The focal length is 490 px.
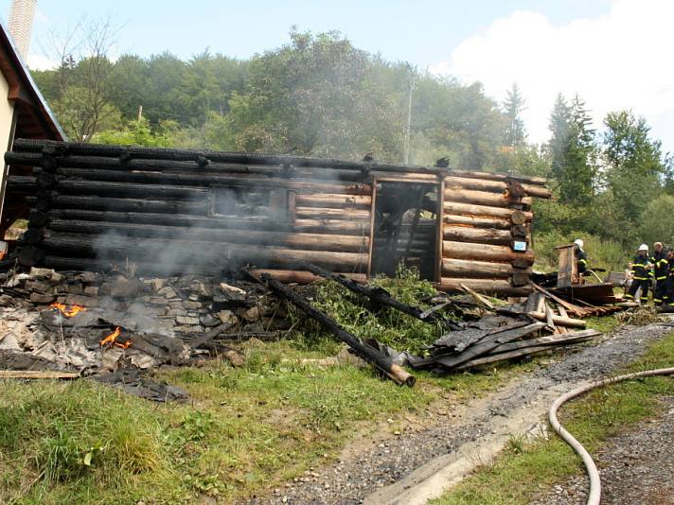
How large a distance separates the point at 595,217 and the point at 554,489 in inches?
1522

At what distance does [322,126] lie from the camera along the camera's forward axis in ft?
86.6

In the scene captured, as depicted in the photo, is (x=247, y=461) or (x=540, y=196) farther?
(x=540, y=196)

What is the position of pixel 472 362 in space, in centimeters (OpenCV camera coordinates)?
(196, 159, 704)

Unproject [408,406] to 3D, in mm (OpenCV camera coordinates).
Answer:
(849, 1828, 5818)

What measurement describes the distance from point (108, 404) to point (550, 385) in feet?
16.8

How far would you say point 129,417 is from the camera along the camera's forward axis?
434 centimetres

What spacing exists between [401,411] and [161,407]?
2.66 metres

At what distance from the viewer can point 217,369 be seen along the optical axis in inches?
264

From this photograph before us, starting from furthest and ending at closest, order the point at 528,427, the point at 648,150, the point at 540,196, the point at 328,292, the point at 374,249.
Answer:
the point at 648,150
the point at 374,249
the point at 540,196
the point at 328,292
the point at 528,427

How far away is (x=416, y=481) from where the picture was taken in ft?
14.0

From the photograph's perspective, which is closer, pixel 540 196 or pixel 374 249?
pixel 540 196

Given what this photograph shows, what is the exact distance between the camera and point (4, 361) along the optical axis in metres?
6.11

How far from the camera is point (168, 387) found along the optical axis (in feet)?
19.2

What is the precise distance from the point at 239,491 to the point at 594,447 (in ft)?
10.3

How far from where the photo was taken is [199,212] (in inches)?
404

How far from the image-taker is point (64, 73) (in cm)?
2481

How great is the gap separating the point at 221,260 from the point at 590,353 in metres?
6.77

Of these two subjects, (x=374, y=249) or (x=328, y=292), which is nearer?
(x=328, y=292)

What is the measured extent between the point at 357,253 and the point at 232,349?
380 centimetres

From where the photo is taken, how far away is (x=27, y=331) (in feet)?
22.7

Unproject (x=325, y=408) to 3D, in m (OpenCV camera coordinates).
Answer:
(-0.13, 1.73, 5.46)

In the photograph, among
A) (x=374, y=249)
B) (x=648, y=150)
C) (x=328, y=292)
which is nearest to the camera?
(x=328, y=292)
